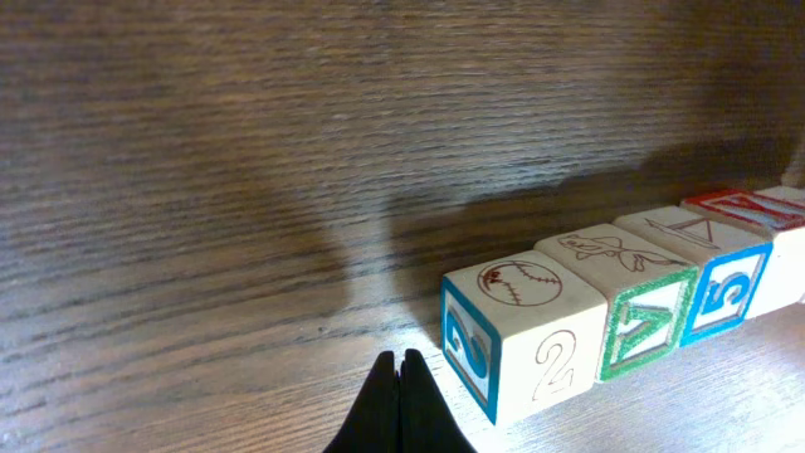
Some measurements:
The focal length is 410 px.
Q1. Looking at this photo, what's the depth of the pale block at [731, 252], in centimetres? No need to be exact. Answer in JSON.
A1. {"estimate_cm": 11}

Q2. Say the depth of the baseball-print block at [523, 313]. Use centimetres. No need to be exact. Answer in JSON.
A2. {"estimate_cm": 9}

Q3. 9.7 cm of clearance, enough for the baseball-print block at [523, 313]? Answer in JSON.
A3. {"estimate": true}

